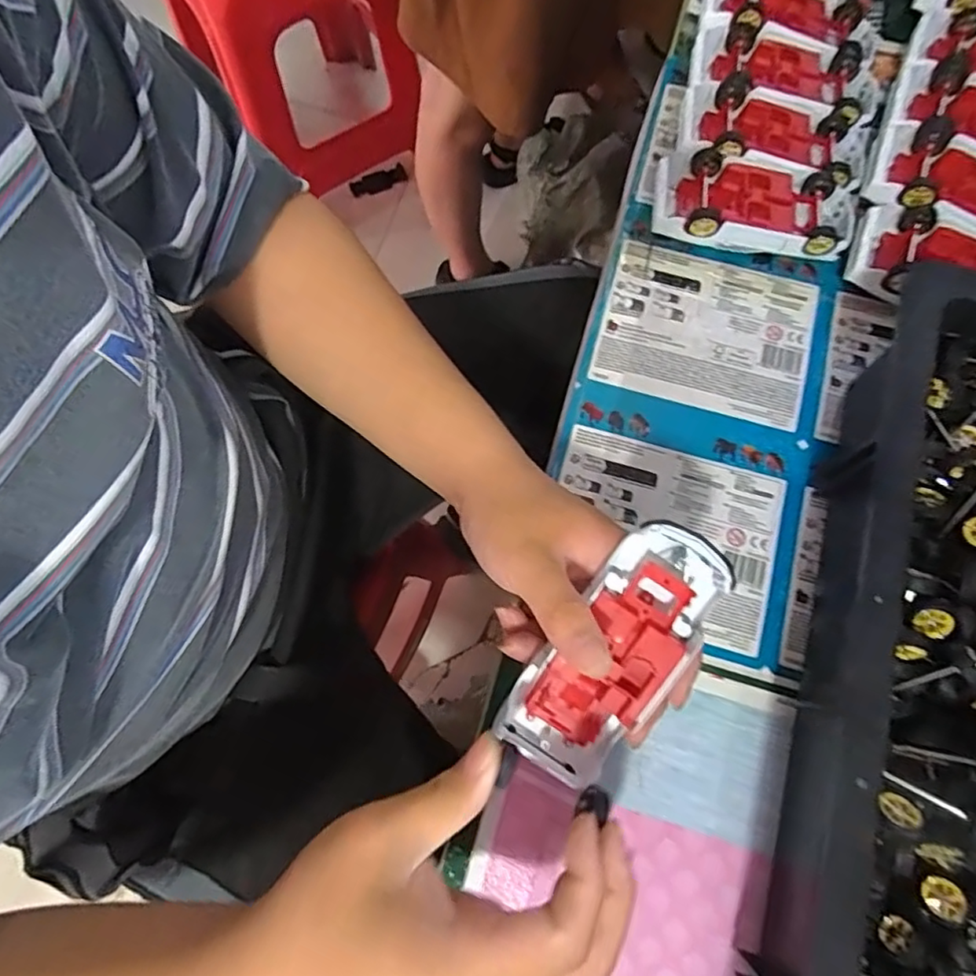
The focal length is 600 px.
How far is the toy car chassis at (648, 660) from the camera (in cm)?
28.4
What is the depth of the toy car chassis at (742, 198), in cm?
40.0
